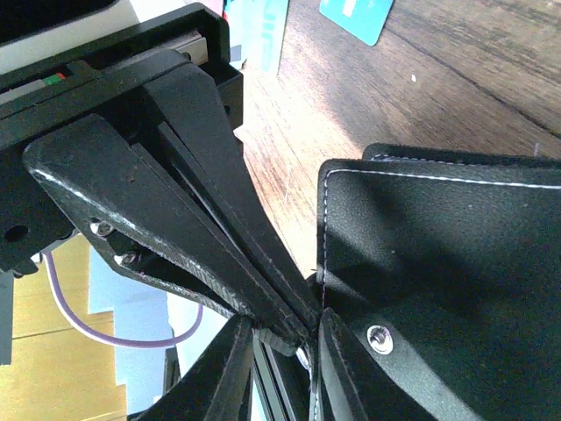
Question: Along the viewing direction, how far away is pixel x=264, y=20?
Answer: 23.7 cm.

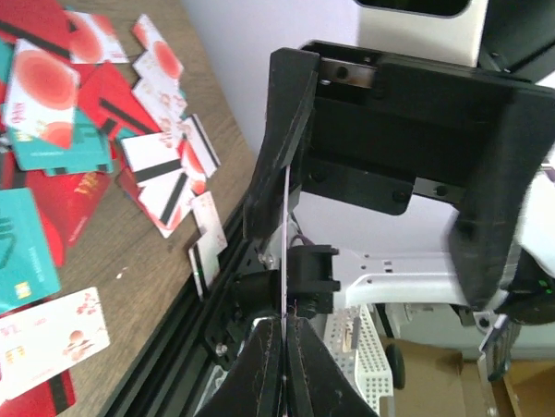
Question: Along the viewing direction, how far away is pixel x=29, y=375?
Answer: 25.6 cm.

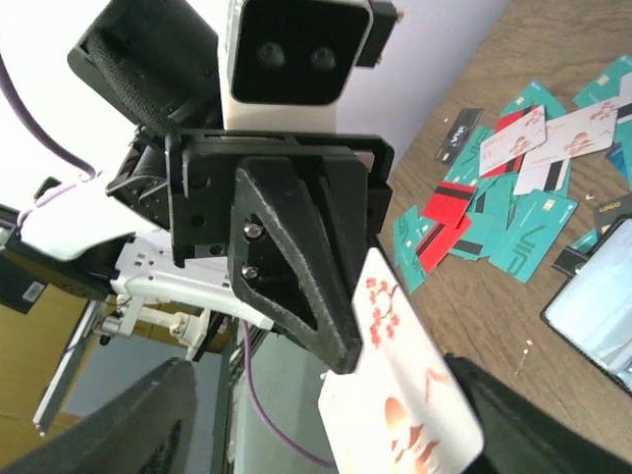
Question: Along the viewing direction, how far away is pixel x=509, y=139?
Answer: 46.2 cm.

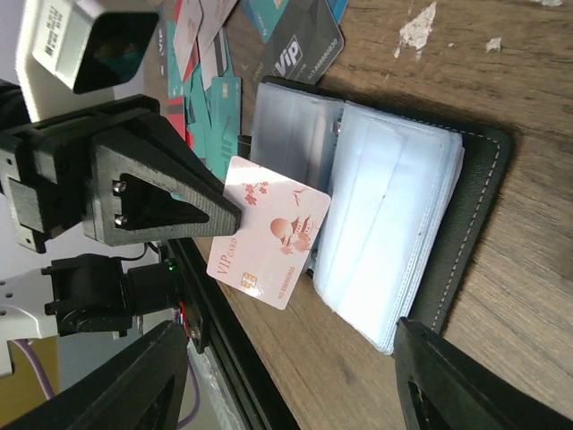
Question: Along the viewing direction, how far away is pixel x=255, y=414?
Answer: 31.6 cm.

